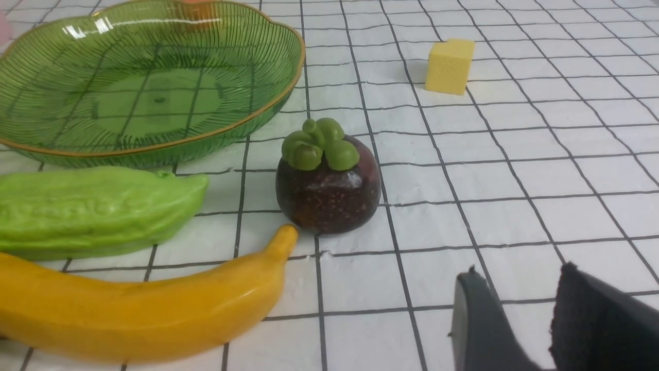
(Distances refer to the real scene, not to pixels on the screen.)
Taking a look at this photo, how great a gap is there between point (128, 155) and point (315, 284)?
14.6cm

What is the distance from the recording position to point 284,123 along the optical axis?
0.38 meters

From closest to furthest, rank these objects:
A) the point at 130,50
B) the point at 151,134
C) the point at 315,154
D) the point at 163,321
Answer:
the point at 163,321, the point at 315,154, the point at 151,134, the point at 130,50

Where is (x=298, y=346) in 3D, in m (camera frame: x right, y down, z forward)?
(-0.021, 0.077, 0.236)

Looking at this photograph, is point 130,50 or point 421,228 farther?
point 130,50

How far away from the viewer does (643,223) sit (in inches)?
11.54

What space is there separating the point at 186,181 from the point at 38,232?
0.262 feet

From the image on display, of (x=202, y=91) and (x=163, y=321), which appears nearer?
(x=163, y=321)

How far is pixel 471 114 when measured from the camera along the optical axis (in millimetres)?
386

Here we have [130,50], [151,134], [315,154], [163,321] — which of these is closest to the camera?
[163,321]

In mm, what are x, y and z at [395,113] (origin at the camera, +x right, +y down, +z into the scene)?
(47, -68, 390)

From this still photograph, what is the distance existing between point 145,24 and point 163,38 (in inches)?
0.78

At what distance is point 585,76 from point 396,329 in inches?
12.60

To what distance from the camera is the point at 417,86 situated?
1.375 ft

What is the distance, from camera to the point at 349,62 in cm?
45.4

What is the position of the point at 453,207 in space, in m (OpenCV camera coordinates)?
(0.075, 0.009, 0.307)

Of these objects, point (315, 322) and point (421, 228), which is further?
point (421, 228)

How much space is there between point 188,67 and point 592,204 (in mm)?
359

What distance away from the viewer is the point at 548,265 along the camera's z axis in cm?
27.2

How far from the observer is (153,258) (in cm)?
27.8

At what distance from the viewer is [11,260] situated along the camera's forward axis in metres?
0.23

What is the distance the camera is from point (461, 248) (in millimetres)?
282

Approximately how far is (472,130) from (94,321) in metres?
0.29
